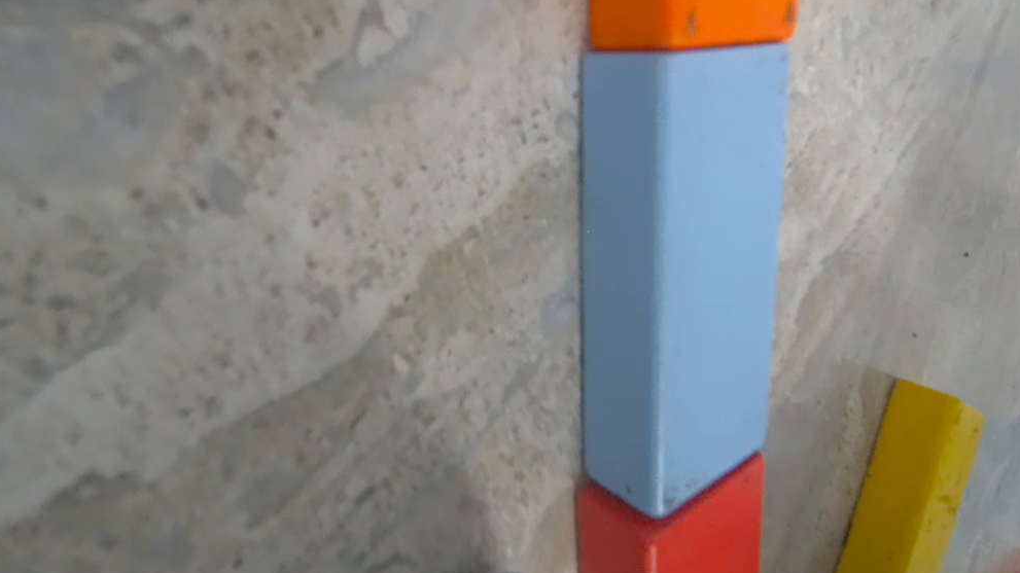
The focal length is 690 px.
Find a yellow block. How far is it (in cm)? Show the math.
Pixel: (907, 523)
Opposite edges: (853, 512), (949, 543)
Apparent span = sqrt((949 - 853)^2 + (543 - 512)^2) = 101 px
Actual span: about 2.7 cm
Depth = focal length * actual span / apparent span = 690 * 2.7 / 101 = 18.4 cm
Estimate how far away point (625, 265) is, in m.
0.093
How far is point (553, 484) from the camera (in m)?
0.104
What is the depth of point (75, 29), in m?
0.058
